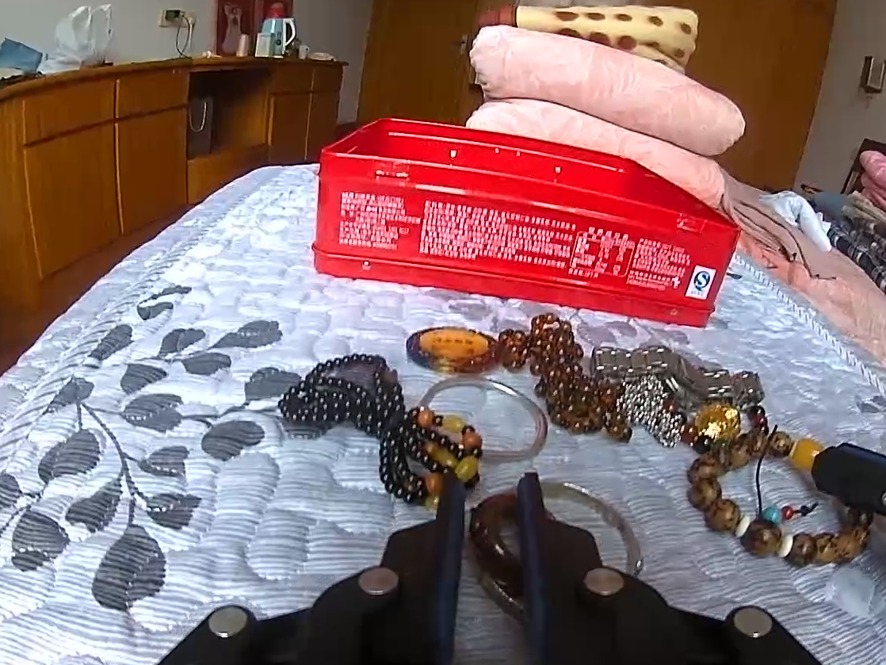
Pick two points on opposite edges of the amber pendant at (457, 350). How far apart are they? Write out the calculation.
Actual size ≈ 3.7 cm
Endpoints: (406, 350), (496, 350)
Size in the image = 496 − 406 = 90 px
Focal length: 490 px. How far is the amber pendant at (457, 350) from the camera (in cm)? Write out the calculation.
Distance = focal length × actual size ÷ size in the image = 490 × 3.7 ÷ 90 = 20.1 cm
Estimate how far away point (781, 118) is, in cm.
275.3
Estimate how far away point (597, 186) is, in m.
0.448
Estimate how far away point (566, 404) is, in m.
0.183
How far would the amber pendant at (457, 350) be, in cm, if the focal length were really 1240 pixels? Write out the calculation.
Distance = focal length × actual size ÷ size in the image = 1240 × 3.7 ÷ 90 = 51.0 cm
